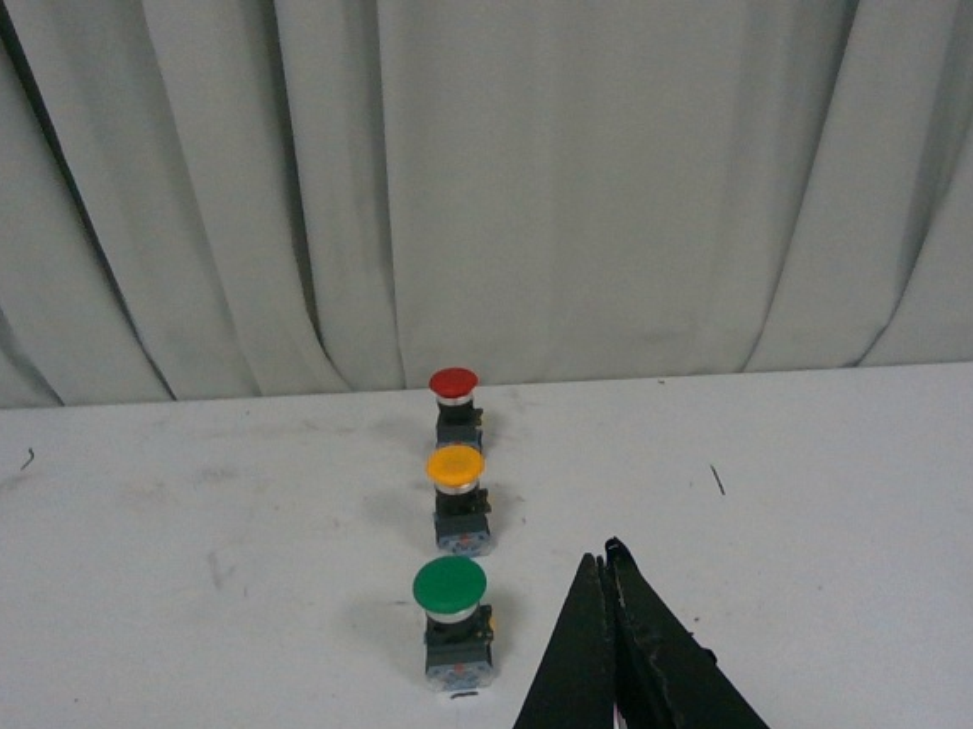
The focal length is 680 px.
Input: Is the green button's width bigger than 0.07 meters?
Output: no
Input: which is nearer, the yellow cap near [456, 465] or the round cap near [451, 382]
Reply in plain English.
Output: The yellow cap is in front.
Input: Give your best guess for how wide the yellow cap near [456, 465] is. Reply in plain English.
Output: About 0.036 meters across.
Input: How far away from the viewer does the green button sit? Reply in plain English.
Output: That's 0.343 meters.
